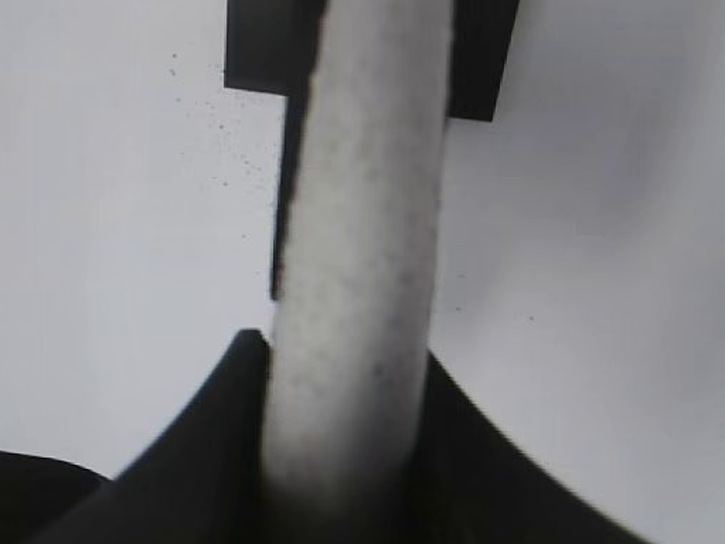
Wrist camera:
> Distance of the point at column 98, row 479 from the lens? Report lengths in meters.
0.281 meters
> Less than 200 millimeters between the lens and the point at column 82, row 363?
nope
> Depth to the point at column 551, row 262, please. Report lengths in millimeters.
227 millimeters
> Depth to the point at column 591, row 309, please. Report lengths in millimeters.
235 millimeters
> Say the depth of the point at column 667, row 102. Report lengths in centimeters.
20.0 centimeters
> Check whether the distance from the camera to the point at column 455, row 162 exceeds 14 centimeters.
yep
